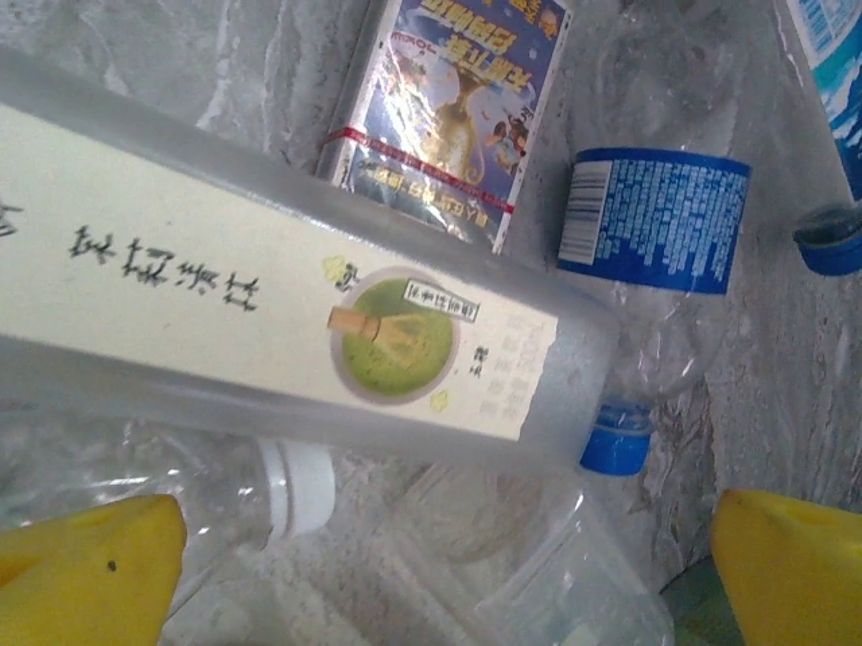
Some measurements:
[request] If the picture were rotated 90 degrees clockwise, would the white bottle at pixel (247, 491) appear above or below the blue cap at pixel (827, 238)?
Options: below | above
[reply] above
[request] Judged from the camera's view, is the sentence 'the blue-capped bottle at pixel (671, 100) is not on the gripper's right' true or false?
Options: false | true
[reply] false
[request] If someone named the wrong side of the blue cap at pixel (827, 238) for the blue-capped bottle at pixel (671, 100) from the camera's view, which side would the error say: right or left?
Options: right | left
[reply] right
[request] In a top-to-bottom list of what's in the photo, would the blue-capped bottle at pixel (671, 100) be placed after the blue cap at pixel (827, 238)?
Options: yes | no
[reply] no
